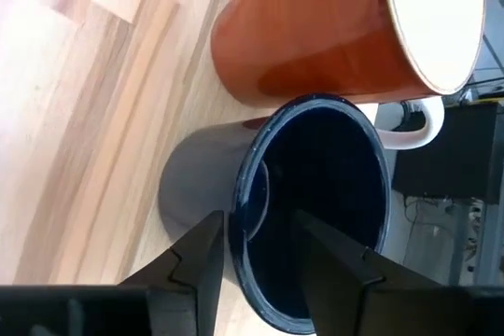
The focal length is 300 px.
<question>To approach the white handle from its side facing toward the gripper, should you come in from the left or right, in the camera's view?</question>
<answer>Left.</answer>
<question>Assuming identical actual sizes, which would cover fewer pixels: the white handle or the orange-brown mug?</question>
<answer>The white handle.</answer>
